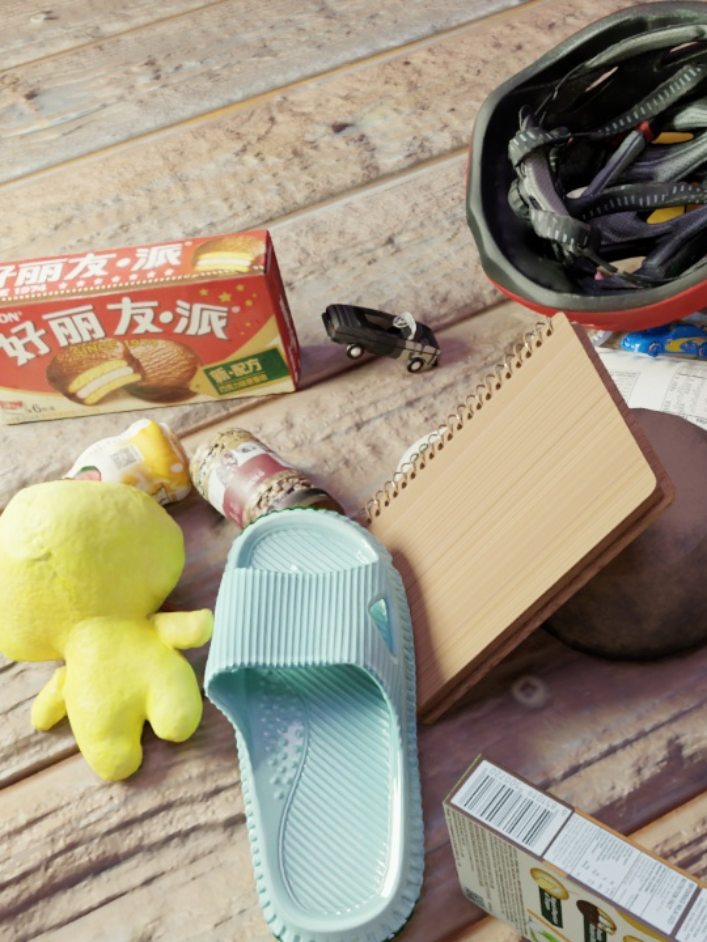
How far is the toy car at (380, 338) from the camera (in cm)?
91.6
